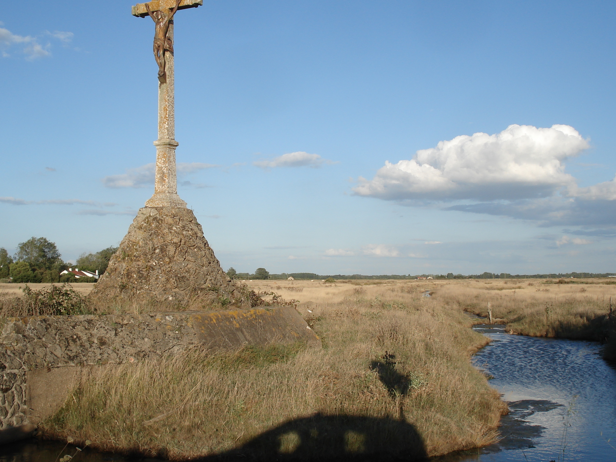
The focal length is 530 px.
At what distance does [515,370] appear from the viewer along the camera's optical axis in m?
14.1

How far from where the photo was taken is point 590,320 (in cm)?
2214

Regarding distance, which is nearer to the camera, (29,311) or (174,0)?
(29,311)

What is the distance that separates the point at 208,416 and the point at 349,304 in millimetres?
14884

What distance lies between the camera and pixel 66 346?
6.65 metres

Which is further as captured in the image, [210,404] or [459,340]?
[459,340]

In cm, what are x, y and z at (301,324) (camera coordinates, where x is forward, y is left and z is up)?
(1051, 13, -187)

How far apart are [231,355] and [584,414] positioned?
258 inches

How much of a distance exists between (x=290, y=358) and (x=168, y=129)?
16.0 ft

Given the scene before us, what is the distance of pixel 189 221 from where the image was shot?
10.1 m

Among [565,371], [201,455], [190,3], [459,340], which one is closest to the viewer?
[201,455]

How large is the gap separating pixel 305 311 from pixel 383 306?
679 centimetres

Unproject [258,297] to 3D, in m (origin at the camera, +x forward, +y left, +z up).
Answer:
(11.09, 1.04, -1.39)

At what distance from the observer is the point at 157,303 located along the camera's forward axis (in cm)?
906

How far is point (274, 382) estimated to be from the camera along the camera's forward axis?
7.34 m

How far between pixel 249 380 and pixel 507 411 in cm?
501

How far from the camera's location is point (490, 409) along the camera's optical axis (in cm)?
883

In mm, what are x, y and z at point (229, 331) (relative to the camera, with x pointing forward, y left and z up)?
(8419, 1261, -1606)

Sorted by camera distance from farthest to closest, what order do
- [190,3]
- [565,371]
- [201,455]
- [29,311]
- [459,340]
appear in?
[459,340]
[565,371]
[190,3]
[29,311]
[201,455]

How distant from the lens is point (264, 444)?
621cm

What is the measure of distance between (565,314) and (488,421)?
58.4 ft

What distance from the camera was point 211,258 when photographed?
10158 mm

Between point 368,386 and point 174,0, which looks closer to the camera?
point 368,386
